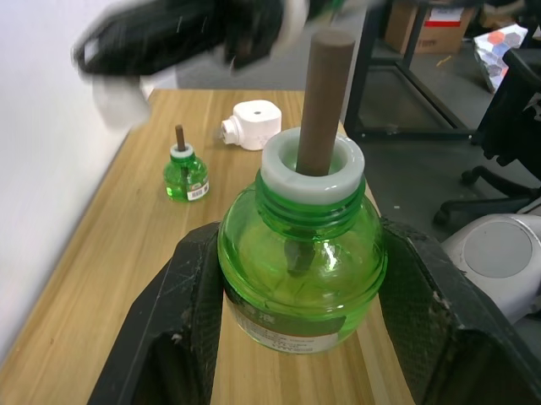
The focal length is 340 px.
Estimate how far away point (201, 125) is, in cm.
47.1
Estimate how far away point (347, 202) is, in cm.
6.8
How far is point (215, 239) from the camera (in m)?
0.082
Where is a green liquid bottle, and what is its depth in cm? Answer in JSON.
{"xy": [303, 255], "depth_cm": 7.1}
